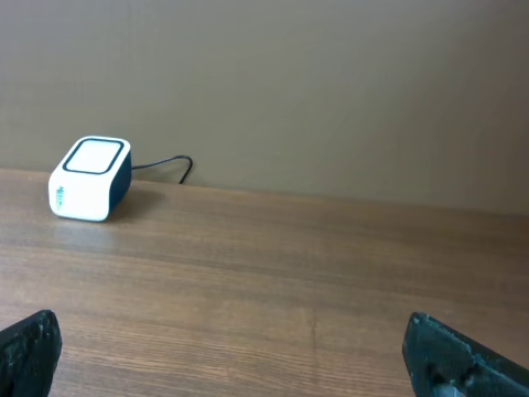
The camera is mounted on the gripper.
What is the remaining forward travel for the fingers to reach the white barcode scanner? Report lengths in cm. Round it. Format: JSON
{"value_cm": 39}
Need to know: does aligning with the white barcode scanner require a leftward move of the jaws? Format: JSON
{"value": true}
